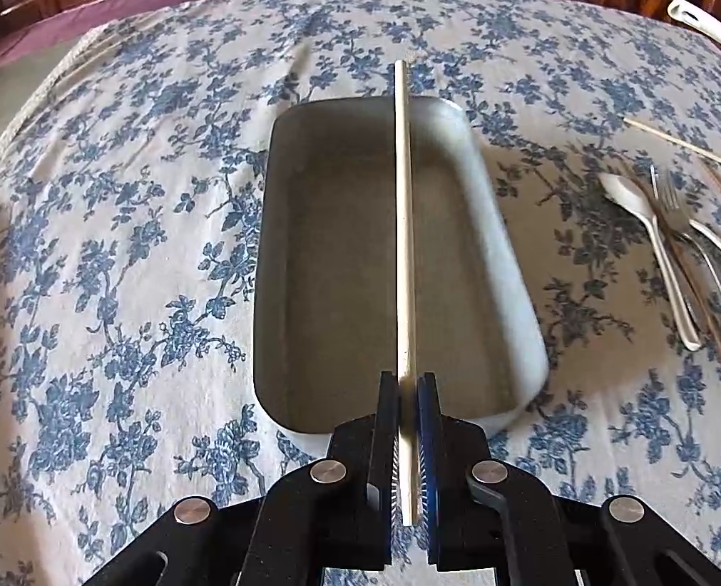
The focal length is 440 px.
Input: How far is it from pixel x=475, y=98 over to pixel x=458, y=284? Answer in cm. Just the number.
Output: 19.9
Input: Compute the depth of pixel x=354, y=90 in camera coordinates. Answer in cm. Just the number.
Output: 35.9
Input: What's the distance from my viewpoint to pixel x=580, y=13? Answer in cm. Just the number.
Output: 48.1
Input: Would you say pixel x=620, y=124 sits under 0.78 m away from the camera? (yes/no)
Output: Yes.
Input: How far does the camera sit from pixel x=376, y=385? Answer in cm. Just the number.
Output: 22.3
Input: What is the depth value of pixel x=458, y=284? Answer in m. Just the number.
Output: 0.251
